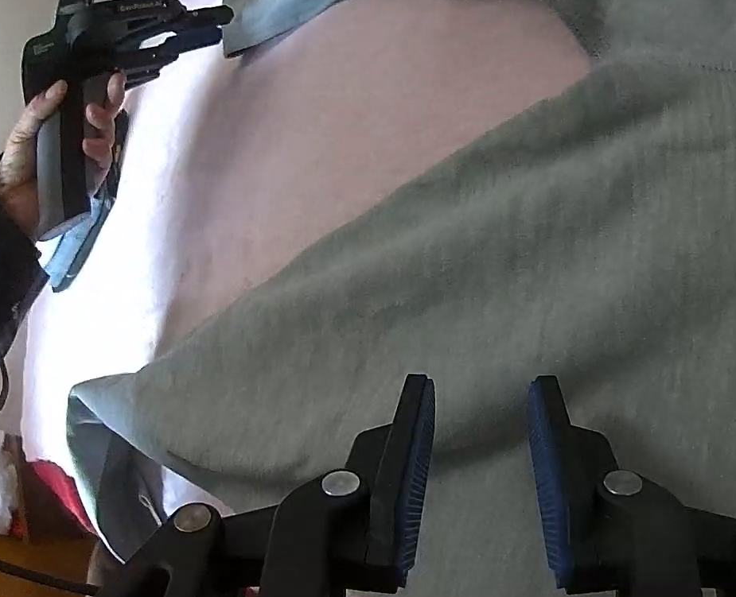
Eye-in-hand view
What's the z-distance of the surface at 277,23 from the camera?
33.7 cm
Report the depth value at the surface at 251,102.
33.7 cm
Do you think the surface at 227,109 or the surface at 655,564 is closer to the camera?
the surface at 655,564
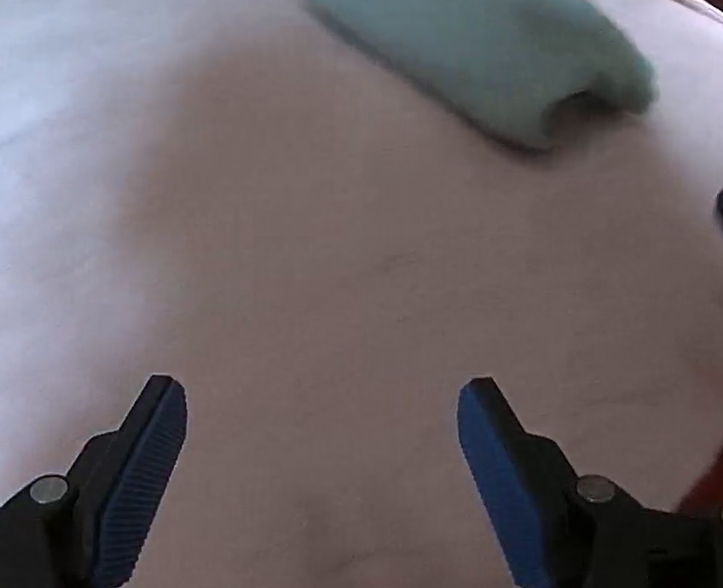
What's the z-distance of the surface at 281,468 from the camera?
20.6 cm
Report the depth value at the surface at 320,368.
22.7 cm
Do you think the surface at 193,44 or the surface at 225,324 is closer to the camera?
the surface at 225,324
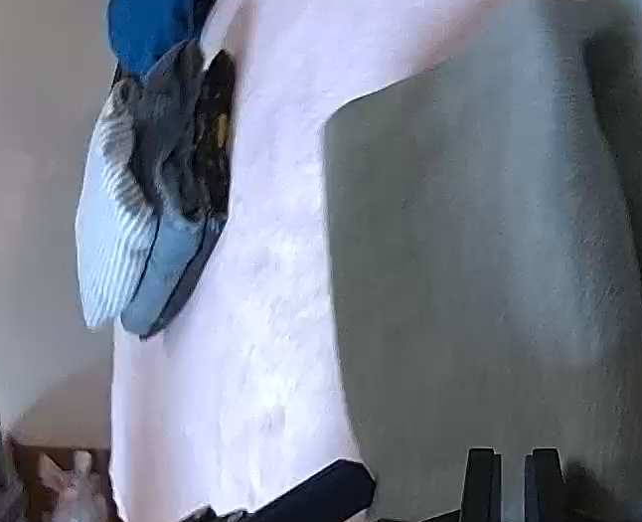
What's the z-distance of the surface at 284,30 from the camera?
45.5 cm
Report the depth value at the surface at 619,435.
11.1 cm
Do you think the surface at 184,397 or the surface at 281,320 is closer to the camera?
the surface at 281,320
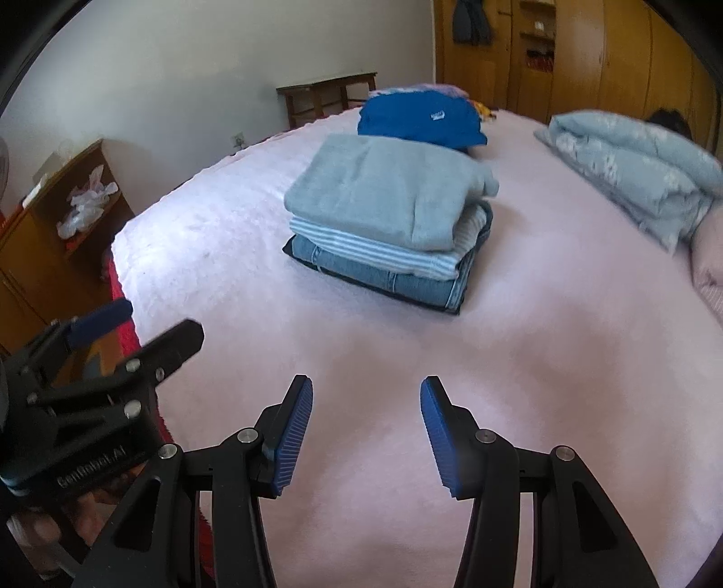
What's the z-distance of the surface at 310,352 from the camera?
30.5 cm
Report the depth value at the surface at 183,300.
37.1 cm
Do you think the surface at 210,128 or the surface at 239,159 is closer to the camera?
the surface at 239,159
